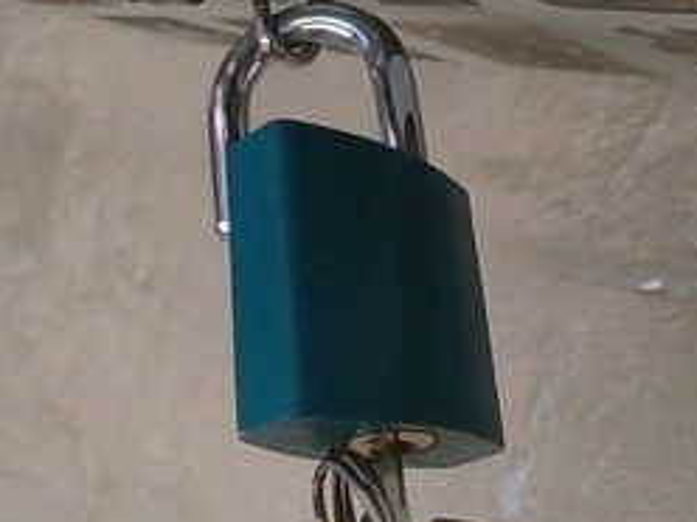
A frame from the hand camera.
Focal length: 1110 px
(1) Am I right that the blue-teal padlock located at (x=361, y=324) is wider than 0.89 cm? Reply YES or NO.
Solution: YES
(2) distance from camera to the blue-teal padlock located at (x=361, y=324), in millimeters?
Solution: 82 mm
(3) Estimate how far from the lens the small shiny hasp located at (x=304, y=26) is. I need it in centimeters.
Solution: 9.8 cm
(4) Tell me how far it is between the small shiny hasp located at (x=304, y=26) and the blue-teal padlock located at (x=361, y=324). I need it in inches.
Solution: 1.2 in
